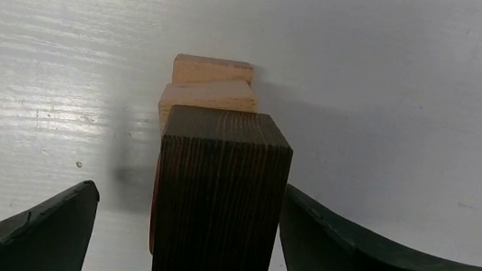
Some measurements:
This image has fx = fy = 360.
sideways alignment to the half-built block tower at x=218, y=223 (m; count right as positive): +0.011
the half-built block tower at x=218, y=223 range from camera (m): 0.087
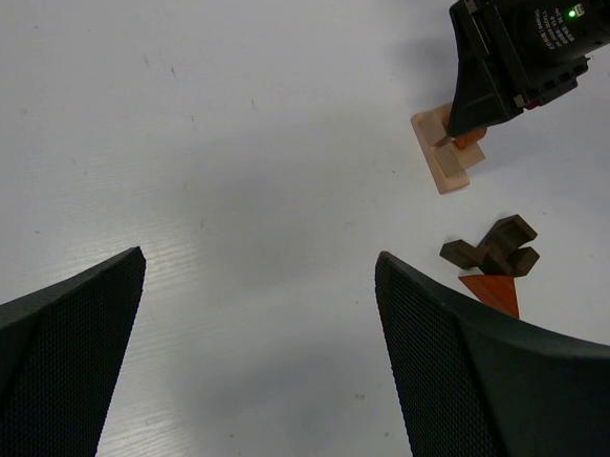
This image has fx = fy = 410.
sideways alignment to the orange wedge at x=494, y=291 (m; count right as positive): +0.217
the orange wedge at x=494, y=291 range from camera (m): 0.391
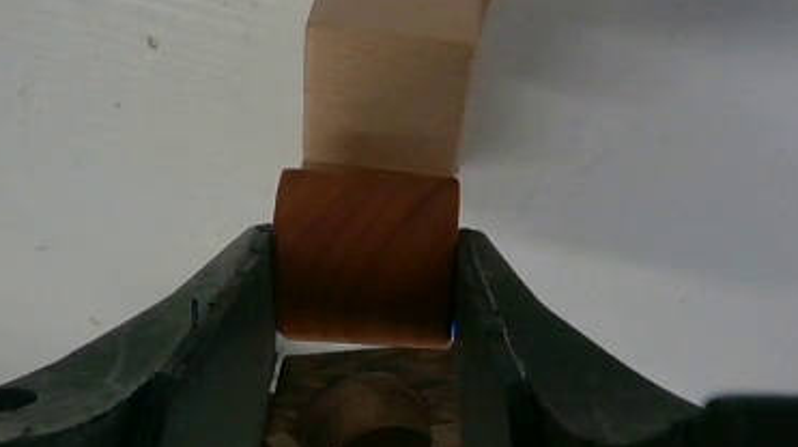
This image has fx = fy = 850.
the reddish-brown block at x=366, y=256 range from camera (m): 0.140
